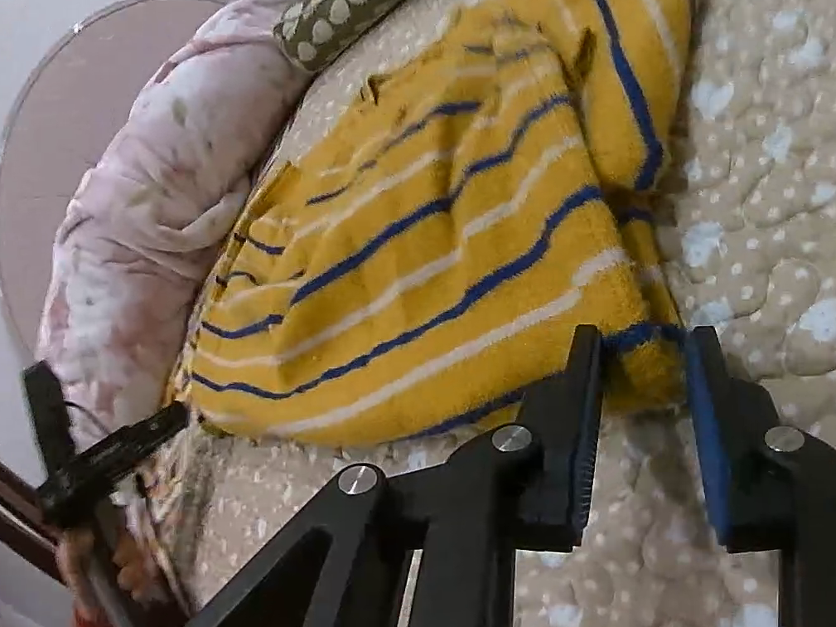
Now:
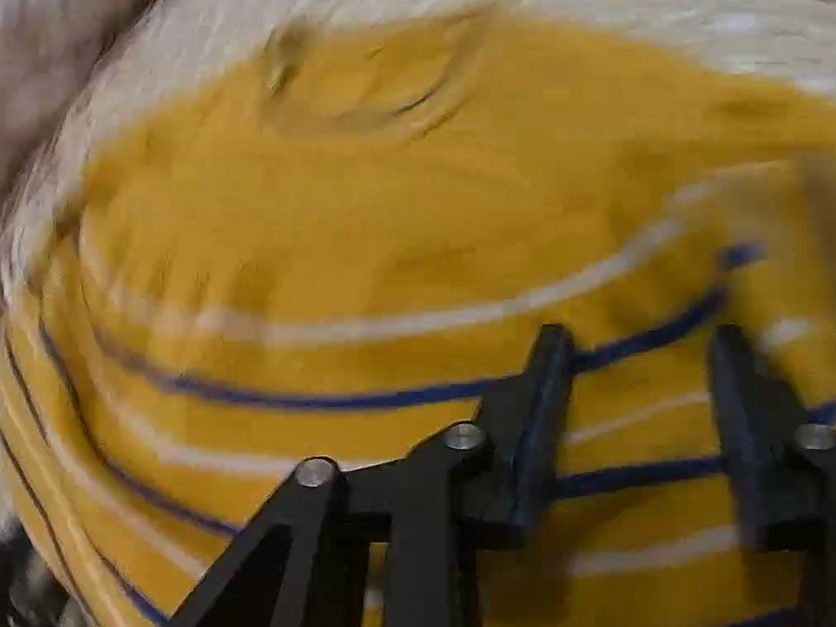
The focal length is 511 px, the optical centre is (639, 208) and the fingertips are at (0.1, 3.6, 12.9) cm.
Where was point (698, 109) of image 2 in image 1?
out of view
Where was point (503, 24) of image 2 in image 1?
[471, 12]
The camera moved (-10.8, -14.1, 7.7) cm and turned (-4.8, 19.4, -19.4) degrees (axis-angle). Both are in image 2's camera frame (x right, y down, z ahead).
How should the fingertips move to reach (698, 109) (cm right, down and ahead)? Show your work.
Match in image 1: out of view, so can't triangulate
Depth ~ 15.1 cm
Right of the camera = (x - centre x) * depth / focal length = (698 - 639) * 15.1 / 511 = 1.7 cm
Down from the camera = (y - centre y) * depth / focal length = (109 - 208) * 15.1 / 511 = -2.9 cm
Offset = (right, down, depth) - fingertips = (1.7, -2.9, 15.1) - (0.1, 3.6, 12.9) = (1.6, -6.5, 2.2) cm
Between the fingers? no
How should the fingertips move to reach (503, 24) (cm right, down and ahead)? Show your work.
Match in image 1: (471, 12)
Lens distortion: too large to triangulate
Depth ~ 18.8 cm
Right of the camera ~ -5.4 cm
Down from the camera ~ -7.3 cm
Offset = (right, down, depth) - fingertips = (-5.4, -7.3, 18.8) - (0.1, 3.6, 12.9) = (-5.5, -10.9, 5.9) cm
Between the fingers? no
